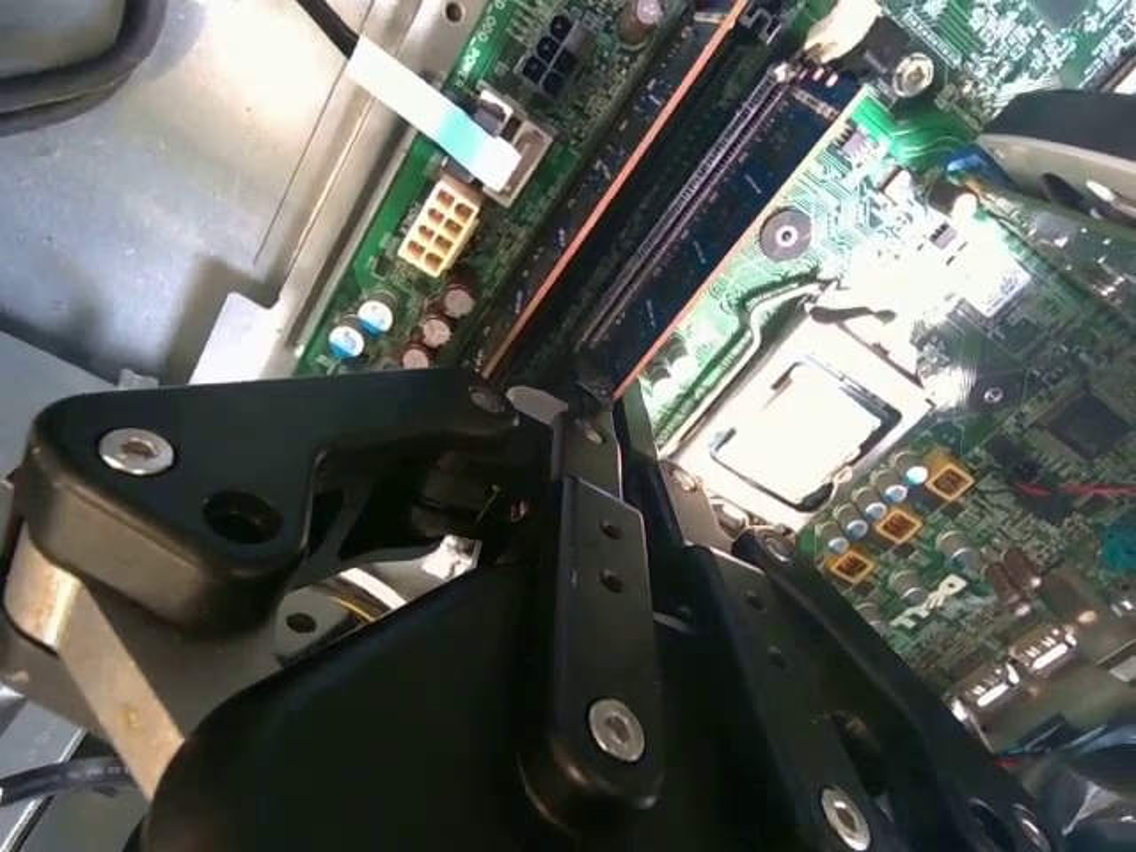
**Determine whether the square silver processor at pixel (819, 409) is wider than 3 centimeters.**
yep

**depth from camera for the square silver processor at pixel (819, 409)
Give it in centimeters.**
The camera is 18.0 centimeters from the square silver processor at pixel (819, 409).

